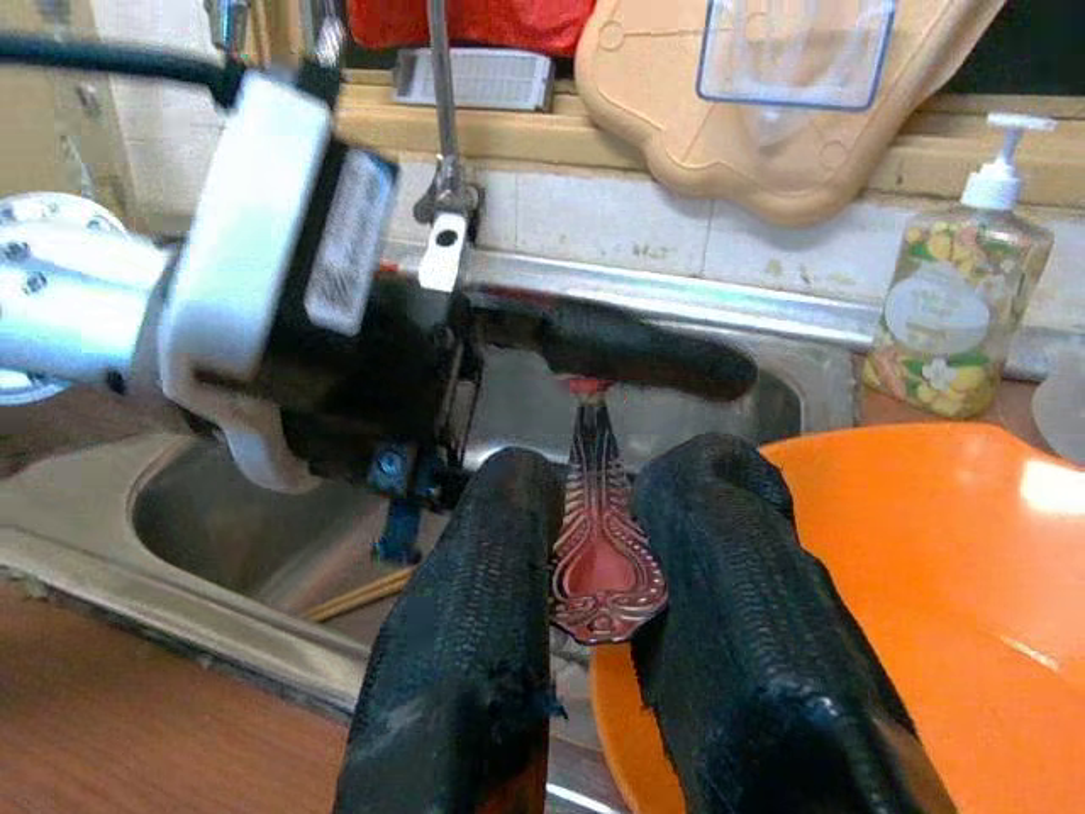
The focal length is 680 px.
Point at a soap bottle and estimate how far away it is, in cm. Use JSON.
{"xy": [973, 258], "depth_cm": 41.1}
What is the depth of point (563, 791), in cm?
20.3
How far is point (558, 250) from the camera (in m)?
0.661
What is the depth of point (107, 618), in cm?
26.4
